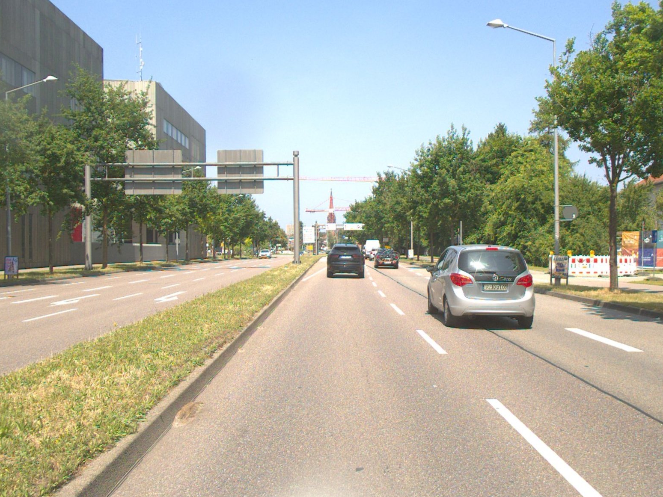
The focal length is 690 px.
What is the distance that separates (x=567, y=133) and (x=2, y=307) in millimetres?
17625

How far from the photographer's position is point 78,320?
14.5 metres

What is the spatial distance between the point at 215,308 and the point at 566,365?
722 cm

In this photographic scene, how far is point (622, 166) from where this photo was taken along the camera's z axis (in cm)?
2217

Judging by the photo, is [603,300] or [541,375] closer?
[541,375]

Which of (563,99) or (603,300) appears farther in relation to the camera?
(563,99)

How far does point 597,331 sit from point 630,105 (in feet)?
34.0

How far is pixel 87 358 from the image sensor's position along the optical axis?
7758 mm

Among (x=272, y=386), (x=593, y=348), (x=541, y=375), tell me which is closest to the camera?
(x=272, y=386)

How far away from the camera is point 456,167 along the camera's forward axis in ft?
166

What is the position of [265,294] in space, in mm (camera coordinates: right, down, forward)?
(-1714, 1149, 18027)

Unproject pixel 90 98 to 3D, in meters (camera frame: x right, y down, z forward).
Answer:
(-17.44, -10.41, 50.41)

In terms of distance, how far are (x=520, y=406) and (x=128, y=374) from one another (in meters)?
3.91

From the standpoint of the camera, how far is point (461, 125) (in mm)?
51522

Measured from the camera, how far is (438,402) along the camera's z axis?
690 centimetres

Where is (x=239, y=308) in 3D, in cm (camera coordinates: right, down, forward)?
(-187, 117, 1413)

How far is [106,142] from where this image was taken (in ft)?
161

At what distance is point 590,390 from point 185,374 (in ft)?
14.1

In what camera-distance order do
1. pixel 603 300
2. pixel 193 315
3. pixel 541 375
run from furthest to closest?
pixel 603 300
pixel 193 315
pixel 541 375

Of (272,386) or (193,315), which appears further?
(193,315)

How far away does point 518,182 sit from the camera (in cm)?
6133

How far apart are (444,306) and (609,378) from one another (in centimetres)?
631

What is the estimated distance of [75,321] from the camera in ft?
46.6
